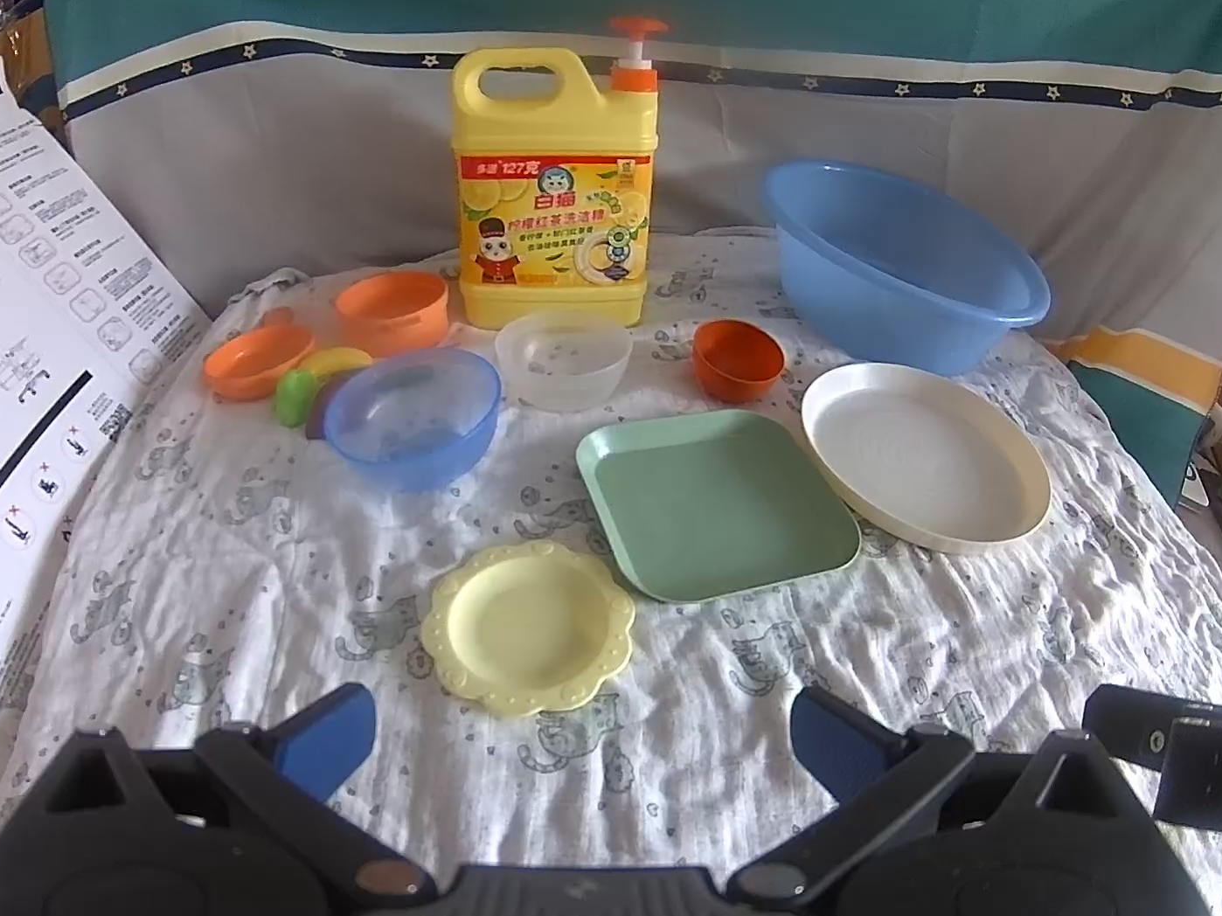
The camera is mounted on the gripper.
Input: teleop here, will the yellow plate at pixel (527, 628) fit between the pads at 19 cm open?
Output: Yes
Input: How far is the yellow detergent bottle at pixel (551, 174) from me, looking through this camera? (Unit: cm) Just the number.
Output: 41
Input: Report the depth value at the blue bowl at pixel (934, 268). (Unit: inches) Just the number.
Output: 22
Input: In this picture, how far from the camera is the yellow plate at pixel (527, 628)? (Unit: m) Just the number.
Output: 0.31
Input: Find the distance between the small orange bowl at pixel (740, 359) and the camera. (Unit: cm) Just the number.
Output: 45
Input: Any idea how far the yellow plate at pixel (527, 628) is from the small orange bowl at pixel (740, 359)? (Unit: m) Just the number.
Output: 0.26
